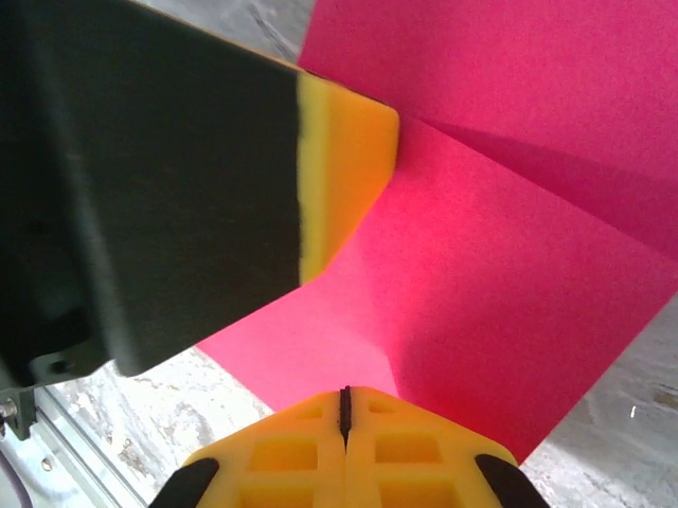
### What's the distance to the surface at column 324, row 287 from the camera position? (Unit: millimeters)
118 mm.

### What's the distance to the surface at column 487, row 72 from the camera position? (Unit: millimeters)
82 mm.

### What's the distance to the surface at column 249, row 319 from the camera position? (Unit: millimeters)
141 mm.

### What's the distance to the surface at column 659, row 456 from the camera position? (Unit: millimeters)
81 mm.

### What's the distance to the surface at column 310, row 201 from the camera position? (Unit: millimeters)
67 mm.

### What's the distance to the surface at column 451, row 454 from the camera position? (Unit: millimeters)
63 mm.

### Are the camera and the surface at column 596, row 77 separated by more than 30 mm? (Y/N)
Y.

